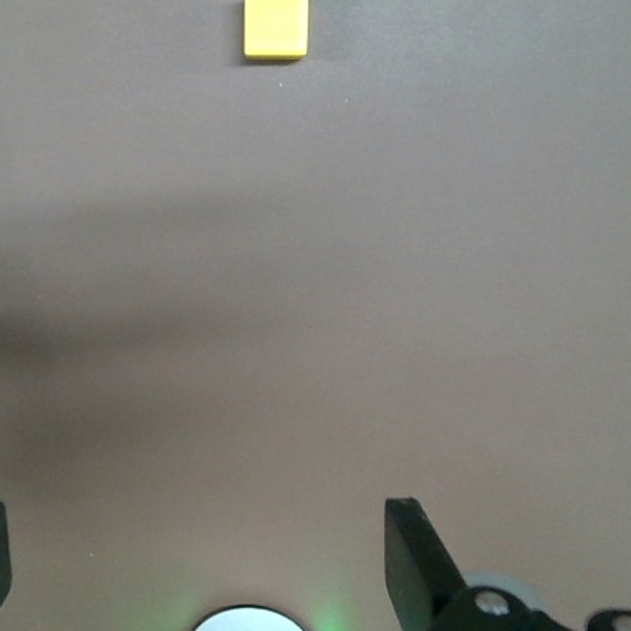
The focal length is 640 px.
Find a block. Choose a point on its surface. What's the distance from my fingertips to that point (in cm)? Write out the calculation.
Where the fingertips would meet: at (197, 510), depth ≈ 16.4 cm
Block: at (274, 10), depth ≈ 50.7 cm
Ahead = object depth − fingertip depth = 50.7 − 16.4 = 34.3 cm
Right of the fingertips ≈ 3.8 cm
Down from the fingertips ≈ -27.1 cm
Total distance = √(ahead² + right² + down²) = √(34.3² + 3.8² + (-27.1)²) = 43.9 cm
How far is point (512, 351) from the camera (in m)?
0.614
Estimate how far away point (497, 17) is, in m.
0.536
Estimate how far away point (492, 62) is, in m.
0.546
